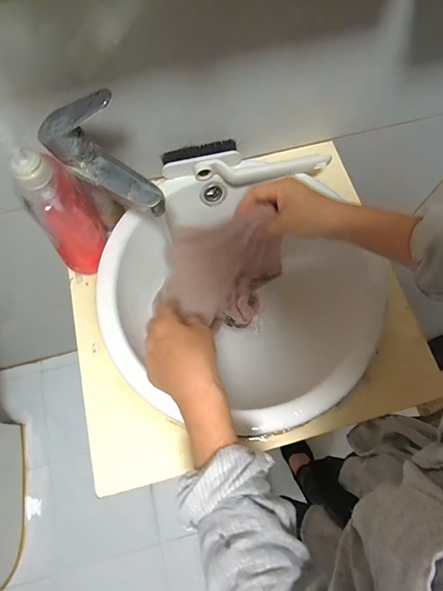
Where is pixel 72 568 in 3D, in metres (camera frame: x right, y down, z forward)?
(-0.472, 0.864, 1.142)

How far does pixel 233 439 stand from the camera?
30.1cm

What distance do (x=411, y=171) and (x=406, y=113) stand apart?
124 millimetres

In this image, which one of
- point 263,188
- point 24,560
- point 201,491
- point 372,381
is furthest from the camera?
point 24,560

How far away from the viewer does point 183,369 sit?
32.8 centimetres

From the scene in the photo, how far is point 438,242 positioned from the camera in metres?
0.35

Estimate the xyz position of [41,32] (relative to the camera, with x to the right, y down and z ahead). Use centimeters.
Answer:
(-17.1, -25.0, 34.3)

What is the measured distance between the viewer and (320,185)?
530 mm

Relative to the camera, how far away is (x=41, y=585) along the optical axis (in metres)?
1.12

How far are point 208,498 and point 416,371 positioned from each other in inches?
13.33

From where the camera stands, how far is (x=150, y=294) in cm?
51.6

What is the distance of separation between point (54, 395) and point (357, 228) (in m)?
1.26

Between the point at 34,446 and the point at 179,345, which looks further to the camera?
the point at 34,446

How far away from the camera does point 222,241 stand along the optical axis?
0.44 m

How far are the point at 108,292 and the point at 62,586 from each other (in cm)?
116.6

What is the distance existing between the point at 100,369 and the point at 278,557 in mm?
314

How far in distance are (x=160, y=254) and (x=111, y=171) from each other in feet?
0.47

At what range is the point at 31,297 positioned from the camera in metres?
1.20

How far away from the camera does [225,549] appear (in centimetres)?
25.2

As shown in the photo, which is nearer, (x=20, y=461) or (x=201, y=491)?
(x=201, y=491)

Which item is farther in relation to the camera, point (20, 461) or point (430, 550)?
point (20, 461)

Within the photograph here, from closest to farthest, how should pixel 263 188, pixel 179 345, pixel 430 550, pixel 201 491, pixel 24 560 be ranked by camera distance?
pixel 430 550
pixel 201 491
pixel 179 345
pixel 263 188
pixel 24 560

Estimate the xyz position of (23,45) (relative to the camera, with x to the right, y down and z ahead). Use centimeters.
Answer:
(-19.3, -24.3, 35.0)
